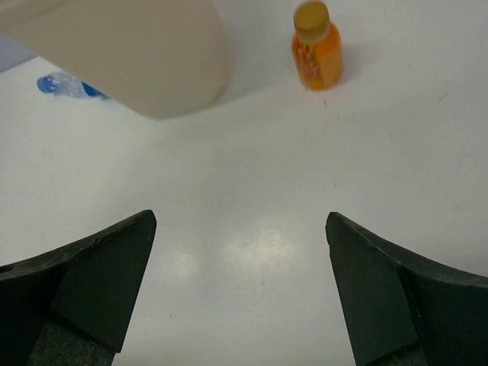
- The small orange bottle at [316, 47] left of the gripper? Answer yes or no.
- No.
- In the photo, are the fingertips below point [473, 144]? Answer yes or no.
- Yes.
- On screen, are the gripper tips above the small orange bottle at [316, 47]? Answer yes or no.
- No.
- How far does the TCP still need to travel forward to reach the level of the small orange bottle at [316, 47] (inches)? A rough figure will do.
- Roughly 11 inches ahead of the tips.
